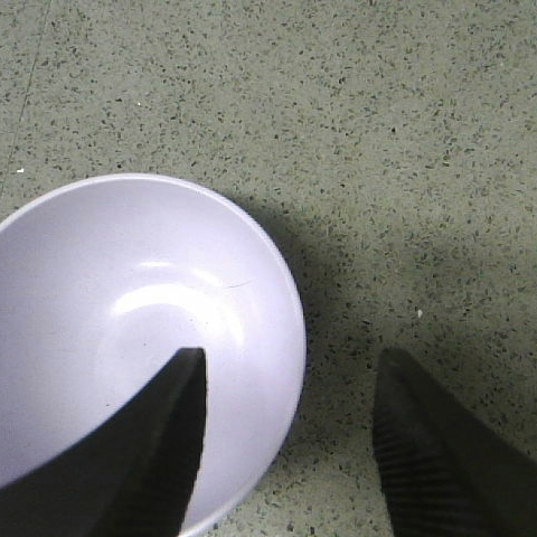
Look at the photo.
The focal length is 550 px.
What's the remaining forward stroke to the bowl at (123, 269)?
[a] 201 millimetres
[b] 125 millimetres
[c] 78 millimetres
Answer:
[b]
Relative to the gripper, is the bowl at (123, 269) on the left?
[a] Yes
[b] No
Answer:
[a]
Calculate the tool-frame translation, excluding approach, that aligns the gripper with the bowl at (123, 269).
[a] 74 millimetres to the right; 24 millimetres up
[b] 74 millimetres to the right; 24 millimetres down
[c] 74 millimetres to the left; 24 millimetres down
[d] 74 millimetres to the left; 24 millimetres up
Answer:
[c]
